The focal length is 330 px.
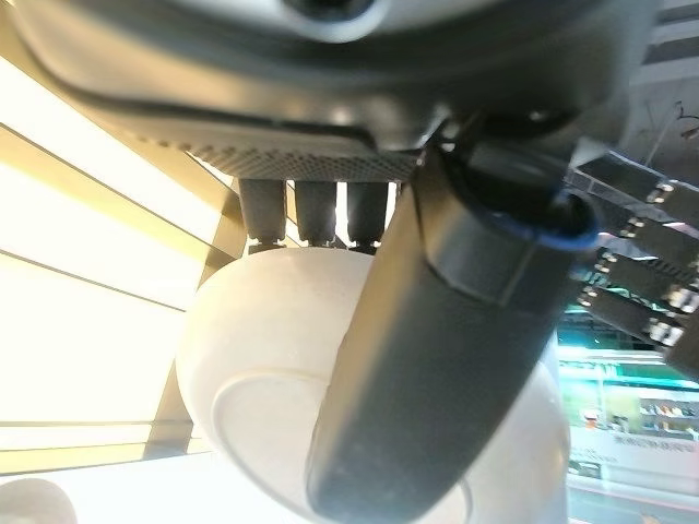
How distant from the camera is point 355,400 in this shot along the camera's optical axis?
7.3 cm

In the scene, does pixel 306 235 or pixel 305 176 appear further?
pixel 306 235

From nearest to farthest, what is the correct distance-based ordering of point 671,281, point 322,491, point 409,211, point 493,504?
1. point 409,211
2. point 322,491
3. point 493,504
4. point 671,281

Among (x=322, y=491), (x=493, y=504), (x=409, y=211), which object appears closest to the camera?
(x=409, y=211)

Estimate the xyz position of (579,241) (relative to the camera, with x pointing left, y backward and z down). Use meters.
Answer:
(-0.034, -0.052, -0.005)

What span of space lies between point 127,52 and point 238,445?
13.9 centimetres

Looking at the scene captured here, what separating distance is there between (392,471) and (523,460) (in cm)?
6.8

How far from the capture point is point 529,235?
5.1 cm

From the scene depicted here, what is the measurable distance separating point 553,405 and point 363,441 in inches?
3.41

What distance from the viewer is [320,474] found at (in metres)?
0.091

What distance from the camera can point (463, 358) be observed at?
0.062m

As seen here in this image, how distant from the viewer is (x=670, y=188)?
0.590 ft

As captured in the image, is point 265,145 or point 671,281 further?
point 671,281

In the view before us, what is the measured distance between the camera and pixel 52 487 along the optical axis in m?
0.291

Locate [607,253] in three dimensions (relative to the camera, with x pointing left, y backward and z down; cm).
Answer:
(-13.9, -19.3, -1.2)

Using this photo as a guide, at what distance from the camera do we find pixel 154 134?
5.7 centimetres

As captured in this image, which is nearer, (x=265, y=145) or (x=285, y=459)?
(x=265, y=145)

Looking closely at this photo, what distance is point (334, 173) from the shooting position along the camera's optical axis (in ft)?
0.254

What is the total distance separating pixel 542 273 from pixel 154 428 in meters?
0.969

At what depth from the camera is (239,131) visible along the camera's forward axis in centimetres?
5.6

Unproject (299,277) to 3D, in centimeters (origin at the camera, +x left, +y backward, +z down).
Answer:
(2.1, -11.0, 0.1)

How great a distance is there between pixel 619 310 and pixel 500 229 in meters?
0.193

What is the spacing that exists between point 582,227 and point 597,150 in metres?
0.014
